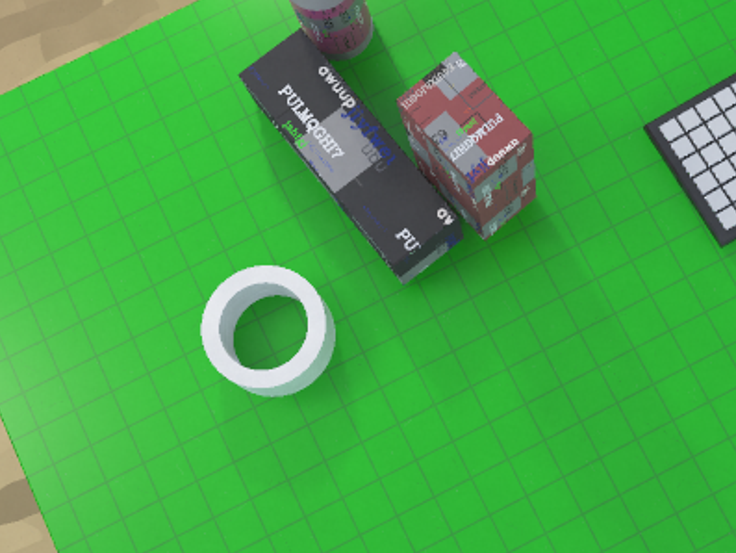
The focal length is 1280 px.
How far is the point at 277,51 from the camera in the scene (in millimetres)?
1138

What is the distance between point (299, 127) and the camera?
1118mm

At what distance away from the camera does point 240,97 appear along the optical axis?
1.206m

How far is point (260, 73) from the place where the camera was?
1135 mm

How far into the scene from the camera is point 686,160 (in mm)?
1112

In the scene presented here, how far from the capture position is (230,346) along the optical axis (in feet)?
3.730

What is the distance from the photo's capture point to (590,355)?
3.609 ft

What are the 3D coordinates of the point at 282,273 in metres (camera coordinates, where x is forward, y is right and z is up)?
(1.108, -0.072, 0.002)

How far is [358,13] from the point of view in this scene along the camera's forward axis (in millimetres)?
1141

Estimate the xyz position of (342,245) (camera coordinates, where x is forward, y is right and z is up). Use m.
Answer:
(1.157, -0.023, 0.027)

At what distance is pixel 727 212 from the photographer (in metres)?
1.095
